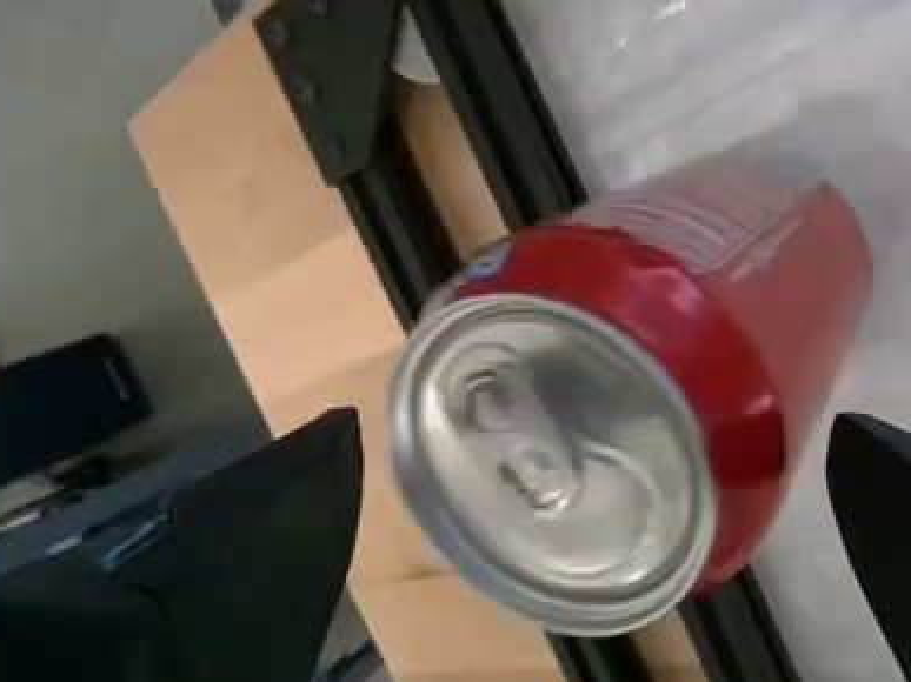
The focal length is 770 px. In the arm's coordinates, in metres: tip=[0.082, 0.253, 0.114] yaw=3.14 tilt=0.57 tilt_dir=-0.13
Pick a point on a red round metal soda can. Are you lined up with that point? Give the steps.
Red round metal soda can: at (627, 405)
Where the gripper would land: (573, 451)
Error right in the picture ≈ 0.008 m
Error up in the picture ≈ 0.009 m
Picture right, in the arm's axes = (cos(yaw), sin(yaw)) = (cos(3.14), sin(3.14)) = (-1.000, 0.002)
Picture up, in the arm's axes = (-sin(yaw), cos(yaw)) = (-0.002, -1.000)
Move = error right * picture right + error up * picture up = 0.008 * (-1.000, 0.002) + 0.009 * (-0.002, -1.000) = (-0.008, -0.009) m
Goal = tip + move = (0.082, 0.253) + (-0.008, -0.009) = (0.074, 0.244) m
Length of the move = sqrt((-0.008)^2 + (-0.009)^2) = 0.012 m
Lined up (within 0.02 m)? 0.012 < 0.02, so yes
